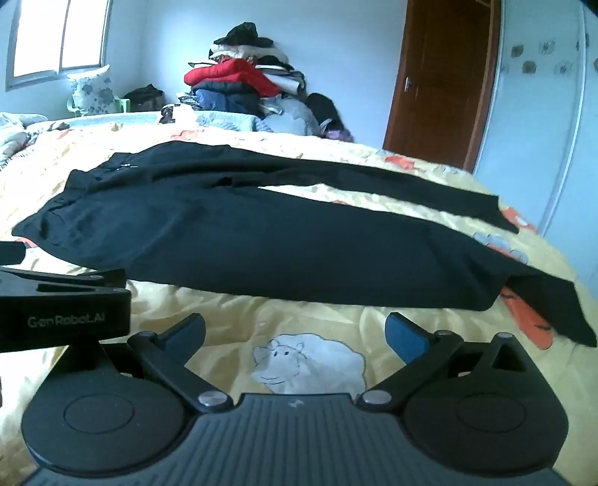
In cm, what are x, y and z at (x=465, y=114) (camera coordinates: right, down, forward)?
(141.3, -118.9, 189.3)

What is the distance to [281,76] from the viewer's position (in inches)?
69.44

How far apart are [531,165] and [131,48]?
10.144ft

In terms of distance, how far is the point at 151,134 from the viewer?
676 millimetres

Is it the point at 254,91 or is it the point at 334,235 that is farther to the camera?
the point at 254,91

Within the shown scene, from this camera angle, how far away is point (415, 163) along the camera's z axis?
66.7 cm

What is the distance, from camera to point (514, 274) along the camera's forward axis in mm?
192

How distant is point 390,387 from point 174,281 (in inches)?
7.14

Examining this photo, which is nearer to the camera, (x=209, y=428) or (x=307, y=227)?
(x=209, y=428)

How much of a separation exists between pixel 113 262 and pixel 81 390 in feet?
0.646

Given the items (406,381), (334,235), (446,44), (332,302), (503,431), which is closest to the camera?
(503,431)

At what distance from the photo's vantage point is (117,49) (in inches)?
63.81

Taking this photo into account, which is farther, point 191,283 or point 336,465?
point 191,283

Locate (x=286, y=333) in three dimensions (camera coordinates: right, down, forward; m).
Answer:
(-0.008, 0.048, 0.165)

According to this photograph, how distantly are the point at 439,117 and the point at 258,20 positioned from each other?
1764mm

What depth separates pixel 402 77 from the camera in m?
1.902

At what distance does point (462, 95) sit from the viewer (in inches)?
71.59

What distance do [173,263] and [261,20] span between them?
8.368 feet

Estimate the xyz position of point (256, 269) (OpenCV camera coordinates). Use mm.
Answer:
(-34, 12, 219)

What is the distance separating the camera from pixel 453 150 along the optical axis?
2.066 m

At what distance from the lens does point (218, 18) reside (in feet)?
5.774

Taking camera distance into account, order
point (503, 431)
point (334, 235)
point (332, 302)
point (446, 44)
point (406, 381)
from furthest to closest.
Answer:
point (446, 44) → point (334, 235) → point (332, 302) → point (406, 381) → point (503, 431)

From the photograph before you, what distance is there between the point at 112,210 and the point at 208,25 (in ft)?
8.424
